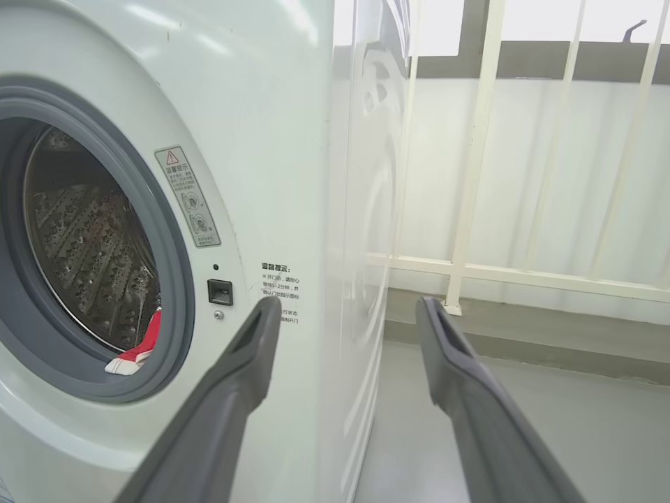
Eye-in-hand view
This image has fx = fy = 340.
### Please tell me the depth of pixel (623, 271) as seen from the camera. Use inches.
41.1 in

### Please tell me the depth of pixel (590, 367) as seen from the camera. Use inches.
39.5 in

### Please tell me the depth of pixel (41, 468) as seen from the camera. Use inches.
17.4 in

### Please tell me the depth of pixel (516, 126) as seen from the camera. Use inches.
39.6 in

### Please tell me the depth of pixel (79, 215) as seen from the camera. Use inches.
22.5 in

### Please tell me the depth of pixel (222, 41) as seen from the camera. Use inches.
8.3 in

